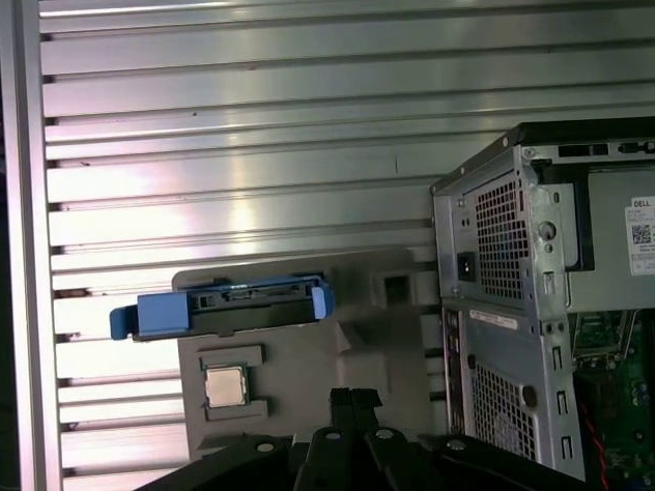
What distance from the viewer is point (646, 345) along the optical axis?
1.190 ft

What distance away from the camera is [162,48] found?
38.5cm

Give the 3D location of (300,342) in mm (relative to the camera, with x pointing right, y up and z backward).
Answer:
(-24, -86, -365)

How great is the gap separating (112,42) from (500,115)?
0.373 m

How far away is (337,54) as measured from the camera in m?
0.390

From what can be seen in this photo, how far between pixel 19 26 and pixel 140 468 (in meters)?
0.424

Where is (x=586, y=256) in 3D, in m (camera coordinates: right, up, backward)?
(0.134, -0.006, -0.212)

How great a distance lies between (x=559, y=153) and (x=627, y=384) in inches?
10.56

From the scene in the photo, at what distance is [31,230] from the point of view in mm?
373

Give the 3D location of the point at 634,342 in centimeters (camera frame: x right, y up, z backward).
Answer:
(27.4, -8.6, -36.3)

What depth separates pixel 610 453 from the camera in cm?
35.8

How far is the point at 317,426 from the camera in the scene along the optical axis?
0.362 meters

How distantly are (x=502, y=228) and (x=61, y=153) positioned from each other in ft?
1.262

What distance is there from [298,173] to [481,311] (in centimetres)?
20.1

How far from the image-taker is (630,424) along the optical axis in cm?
36.0

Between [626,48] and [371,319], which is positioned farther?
[626,48]

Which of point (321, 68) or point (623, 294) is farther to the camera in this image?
point (321, 68)

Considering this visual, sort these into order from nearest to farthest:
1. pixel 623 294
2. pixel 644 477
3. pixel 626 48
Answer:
1. pixel 623 294
2. pixel 644 477
3. pixel 626 48

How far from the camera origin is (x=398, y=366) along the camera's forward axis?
369 mm

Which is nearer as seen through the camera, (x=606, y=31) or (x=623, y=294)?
(x=623, y=294)

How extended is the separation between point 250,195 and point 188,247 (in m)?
0.074

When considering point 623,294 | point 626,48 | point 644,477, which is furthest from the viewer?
point 626,48

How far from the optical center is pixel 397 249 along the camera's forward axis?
0.379m
